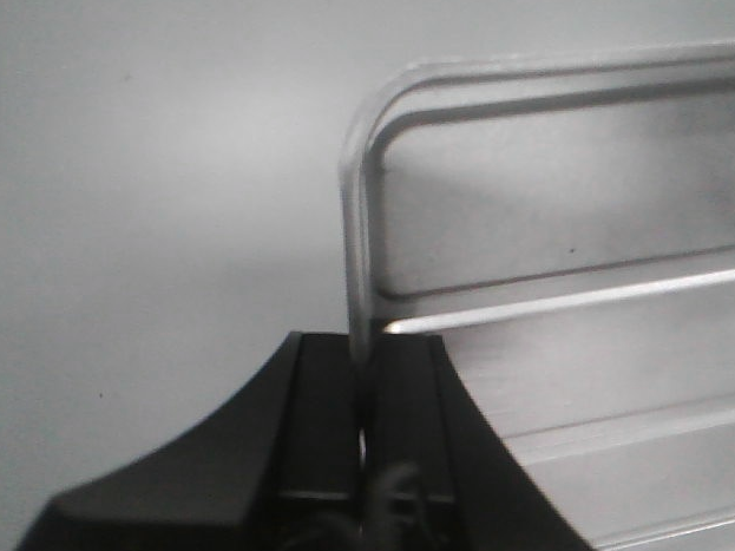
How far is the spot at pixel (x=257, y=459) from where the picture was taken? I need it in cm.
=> 7.2 centimeters
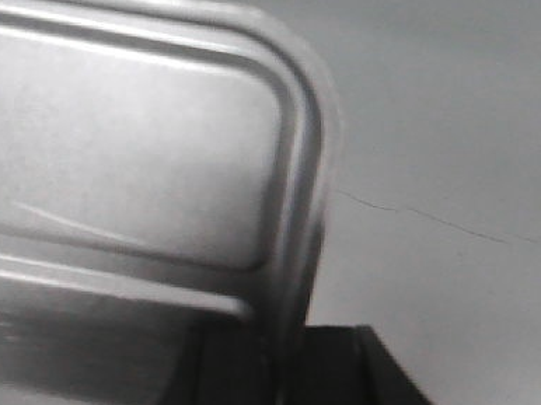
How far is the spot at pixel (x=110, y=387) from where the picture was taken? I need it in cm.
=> 12.5 centimeters
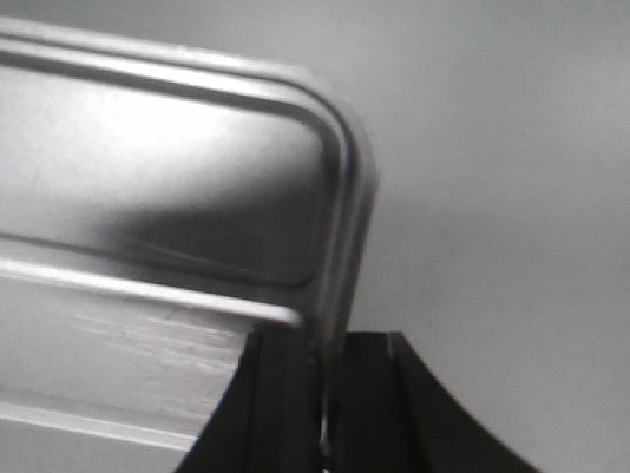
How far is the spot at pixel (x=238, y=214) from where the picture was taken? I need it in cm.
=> 12.6 centimeters
